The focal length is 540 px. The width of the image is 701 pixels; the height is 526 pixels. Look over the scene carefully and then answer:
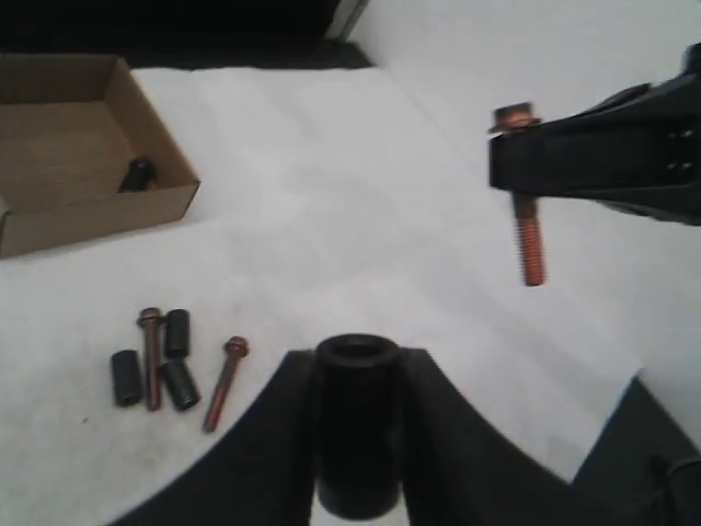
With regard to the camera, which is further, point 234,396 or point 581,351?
point 581,351

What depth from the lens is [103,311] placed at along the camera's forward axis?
411mm

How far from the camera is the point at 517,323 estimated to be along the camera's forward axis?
66.4cm

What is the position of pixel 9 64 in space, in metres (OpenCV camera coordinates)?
(-0.272, -0.140, 0.434)

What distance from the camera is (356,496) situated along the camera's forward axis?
104 mm

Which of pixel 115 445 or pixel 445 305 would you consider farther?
pixel 445 305

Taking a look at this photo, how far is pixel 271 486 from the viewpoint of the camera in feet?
0.23

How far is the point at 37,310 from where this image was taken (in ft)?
1.27

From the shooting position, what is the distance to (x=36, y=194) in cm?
43.2

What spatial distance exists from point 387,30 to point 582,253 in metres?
0.48

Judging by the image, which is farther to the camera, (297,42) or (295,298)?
(297,42)

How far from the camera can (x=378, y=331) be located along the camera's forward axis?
539 mm

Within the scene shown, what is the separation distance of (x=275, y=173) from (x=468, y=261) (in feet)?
0.89

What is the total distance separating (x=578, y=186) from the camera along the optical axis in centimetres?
24.4

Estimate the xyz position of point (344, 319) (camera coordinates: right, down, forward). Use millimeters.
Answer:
(-7, 78, 529)

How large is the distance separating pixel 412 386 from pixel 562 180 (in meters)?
0.18

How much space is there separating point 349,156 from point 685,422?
1.870ft

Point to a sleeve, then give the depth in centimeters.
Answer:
(356,439), 10.2 centimeters
